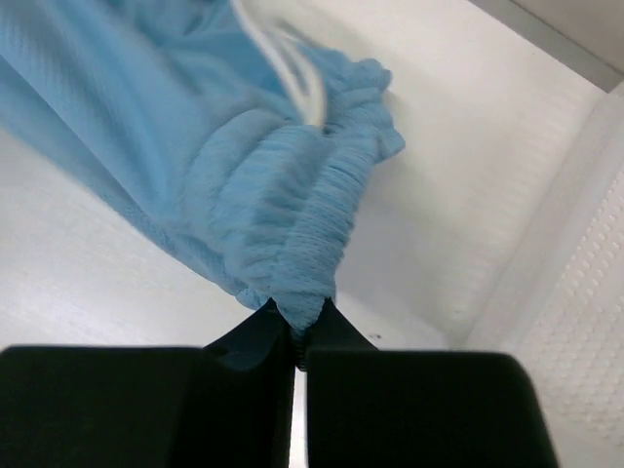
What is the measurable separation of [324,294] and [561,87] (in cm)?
32.8

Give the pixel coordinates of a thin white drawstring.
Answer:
[292,64]

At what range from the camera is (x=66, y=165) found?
0.271m

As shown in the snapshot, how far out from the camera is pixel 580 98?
0.328 metres

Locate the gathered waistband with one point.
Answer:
(322, 234)

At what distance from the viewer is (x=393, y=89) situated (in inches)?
12.41

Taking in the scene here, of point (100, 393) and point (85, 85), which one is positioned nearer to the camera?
point (100, 393)

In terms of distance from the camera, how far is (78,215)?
0.978ft

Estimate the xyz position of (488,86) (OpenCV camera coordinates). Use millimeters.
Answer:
(143, -123, 322)

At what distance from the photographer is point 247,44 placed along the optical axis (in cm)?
26.5

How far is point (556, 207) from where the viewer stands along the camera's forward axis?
32.7 centimetres

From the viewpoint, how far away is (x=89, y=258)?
0.300 meters

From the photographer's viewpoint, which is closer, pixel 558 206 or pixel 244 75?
pixel 244 75

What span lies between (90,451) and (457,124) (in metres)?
0.338

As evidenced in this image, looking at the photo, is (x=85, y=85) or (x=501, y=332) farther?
(x=501, y=332)

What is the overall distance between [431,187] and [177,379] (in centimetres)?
31.1

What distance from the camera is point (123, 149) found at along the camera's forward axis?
9.09 inches

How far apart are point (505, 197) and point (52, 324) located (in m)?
0.386

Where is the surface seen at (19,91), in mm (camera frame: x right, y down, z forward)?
(-200, -93, 252)
